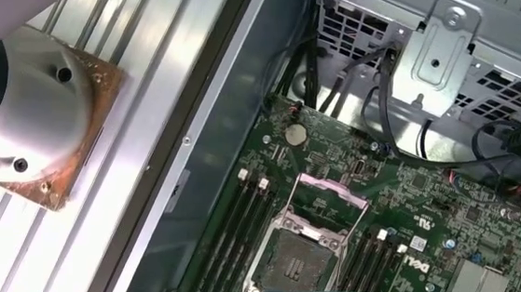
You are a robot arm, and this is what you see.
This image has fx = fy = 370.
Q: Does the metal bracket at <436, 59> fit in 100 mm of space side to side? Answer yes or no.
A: yes
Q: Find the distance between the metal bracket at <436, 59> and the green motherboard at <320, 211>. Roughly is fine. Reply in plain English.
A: About 158 mm apart.
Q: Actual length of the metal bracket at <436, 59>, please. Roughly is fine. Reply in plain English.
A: Roughly 83 mm at its longest.
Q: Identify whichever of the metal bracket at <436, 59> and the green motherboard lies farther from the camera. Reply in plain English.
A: The green motherboard is more distant.
